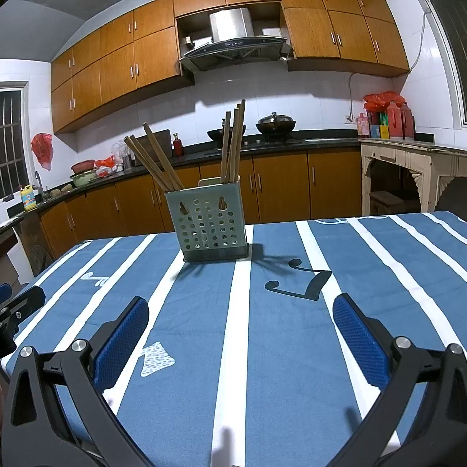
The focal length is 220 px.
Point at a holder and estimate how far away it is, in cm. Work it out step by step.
Pixel: (210, 232)
Edge pixels: (201, 179), (211, 260)
Size in the image = sqrt((211 - 201)^2 + (260 - 179)^2) = 82 px
Actual size ≈ 15.7 cm
Depth = focal length * actual size / size in the image = 220 * 15.7 / 82 = 42.1 cm
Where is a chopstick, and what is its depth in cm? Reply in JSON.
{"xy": [172, 175], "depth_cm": 35.3}
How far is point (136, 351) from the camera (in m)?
0.227
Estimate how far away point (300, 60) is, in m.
1.338
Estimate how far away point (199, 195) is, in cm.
36.3
